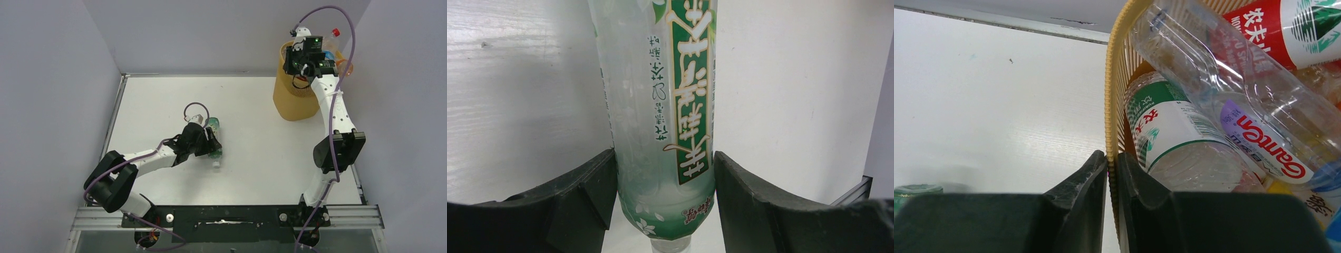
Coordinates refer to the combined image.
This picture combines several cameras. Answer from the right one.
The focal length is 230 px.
Question: The spot at pixel (942, 181) is how far from the camera?
Answer: 437 mm.

Question: The spot at pixel (1240, 20) or the spot at pixel (950, 166), farther from camera?
Answer: The spot at pixel (950, 166).

Question: What's farther from the viewpoint: the spot at pixel (1094, 123) or the spot at pixel (1021, 195)?
Answer: The spot at pixel (1094, 123).

Question: Of the spot at pixel (1155, 110) and the spot at pixel (907, 119), is the latter farther from the camera? (yes/no)
Answer: Yes.

